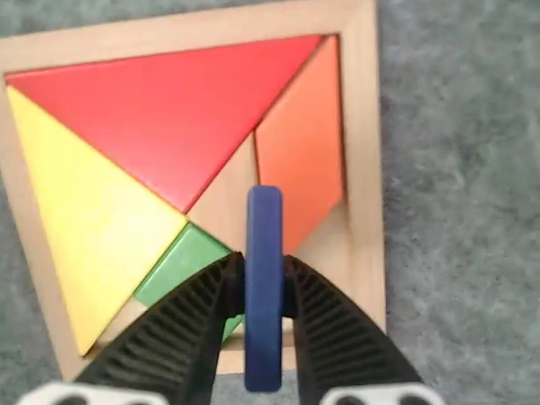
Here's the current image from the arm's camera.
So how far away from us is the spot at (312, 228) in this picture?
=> around 13.0 cm
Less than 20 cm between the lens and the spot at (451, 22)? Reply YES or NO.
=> YES
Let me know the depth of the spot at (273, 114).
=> around 12.1 cm
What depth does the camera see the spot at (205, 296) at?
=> around 10.5 cm
